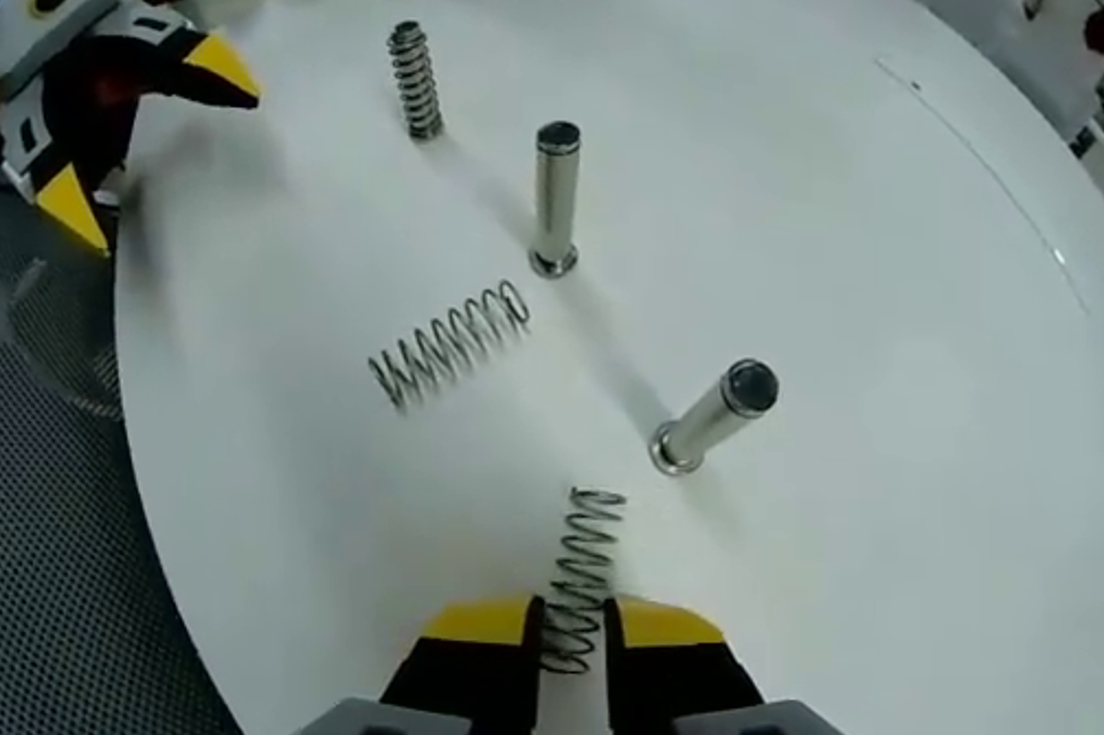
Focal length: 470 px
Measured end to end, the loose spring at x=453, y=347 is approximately 5.5 centimeters.
